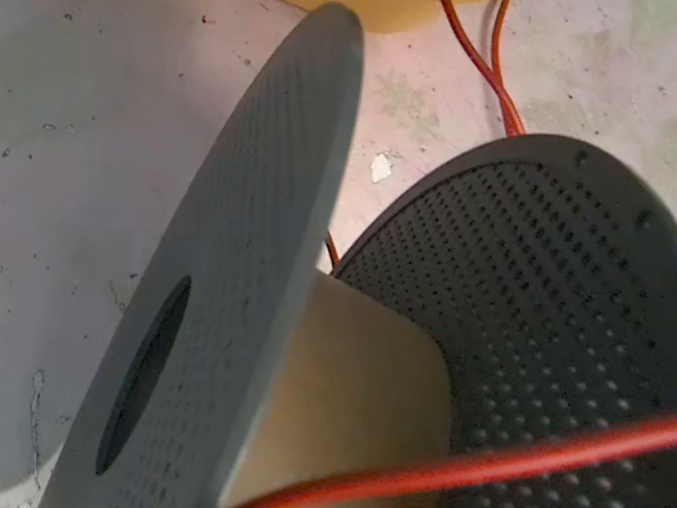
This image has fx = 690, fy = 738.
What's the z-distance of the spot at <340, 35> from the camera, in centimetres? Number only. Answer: 13.5
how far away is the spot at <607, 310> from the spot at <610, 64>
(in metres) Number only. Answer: 0.261
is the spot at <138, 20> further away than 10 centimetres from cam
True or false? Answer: true
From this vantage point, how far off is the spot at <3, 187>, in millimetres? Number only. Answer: 263
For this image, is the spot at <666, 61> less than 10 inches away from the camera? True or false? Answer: false
